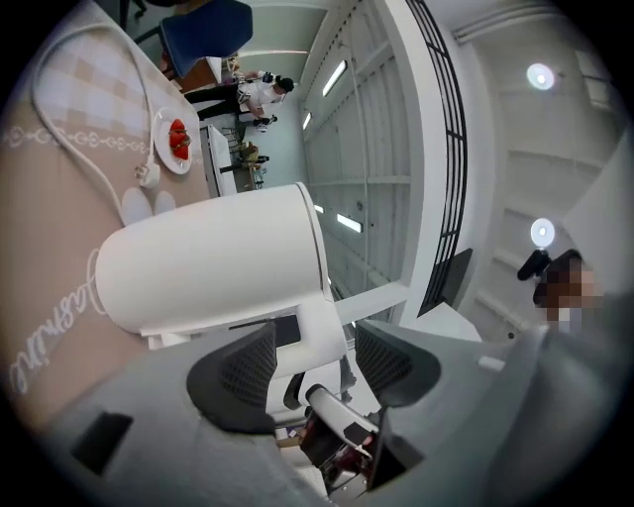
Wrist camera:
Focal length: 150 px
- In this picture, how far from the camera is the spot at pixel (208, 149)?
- About 0.84 m
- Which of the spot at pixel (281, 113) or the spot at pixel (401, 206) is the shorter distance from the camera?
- The spot at pixel (401, 206)
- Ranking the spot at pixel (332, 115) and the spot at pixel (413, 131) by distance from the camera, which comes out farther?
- The spot at pixel (332, 115)
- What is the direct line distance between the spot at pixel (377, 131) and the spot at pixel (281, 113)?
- About 4.49 m
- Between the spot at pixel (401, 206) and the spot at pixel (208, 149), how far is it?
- About 2.41 m
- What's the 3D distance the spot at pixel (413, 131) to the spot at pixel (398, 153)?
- About 0.61 m
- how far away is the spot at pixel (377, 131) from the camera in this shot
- About 1.98 m
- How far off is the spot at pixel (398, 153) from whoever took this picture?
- About 1.78 m
